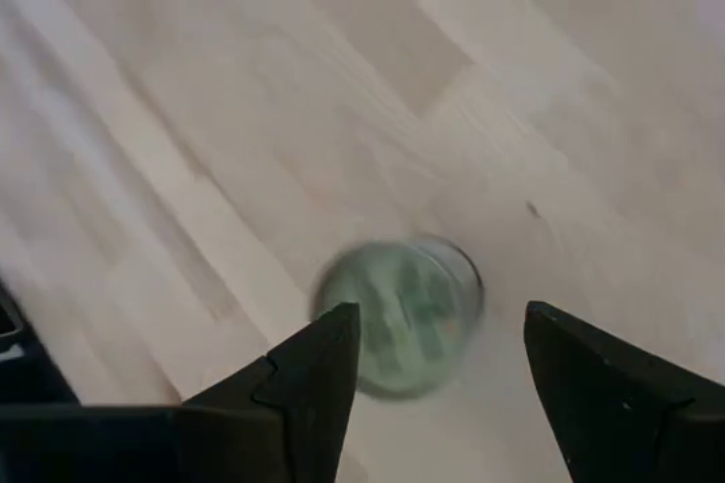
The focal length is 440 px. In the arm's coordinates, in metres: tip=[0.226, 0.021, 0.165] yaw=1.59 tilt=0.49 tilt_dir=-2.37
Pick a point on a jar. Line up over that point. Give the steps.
Jar: at (399, 315)
Going straight down, the gripper lands at: (509, 273)
Offset right in the picture ≈ -0.045 m
Offset up in the picture ≈ -0.018 m
Picture right, in the arm's axes = (cos(yaw), sin(yaw)) = (cos(1.59), sin(1.59)) = (-0.019, 1.000)
Picture up, in the arm's axes = (-sin(yaw), cos(yaw)) = (-1.000, -0.019)
Move = offset right × picture right + offset up × picture up = -0.045 × (-0.019, 1.000) + (-0.018) × (-1.000, -0.019) = (0.019, -0.045) m
New position = tip + move = (0.226, 0.021) + (0.019, -0.045) = (0.245, -0.024) m
Distance to move = √(0.019² + (-0.045)²) = 0.049 m
Already lined up (within 0.02 m)? 0.049 ≥ 0.02, so no
